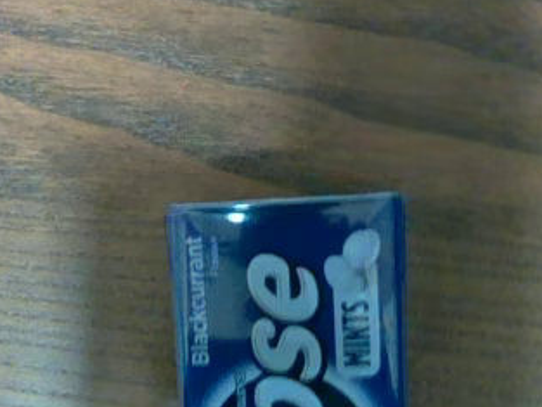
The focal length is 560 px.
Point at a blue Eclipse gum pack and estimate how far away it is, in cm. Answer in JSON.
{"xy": [288, 265], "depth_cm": 8.7}
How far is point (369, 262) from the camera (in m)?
0.087
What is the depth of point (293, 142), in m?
0.111
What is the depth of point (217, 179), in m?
0.112
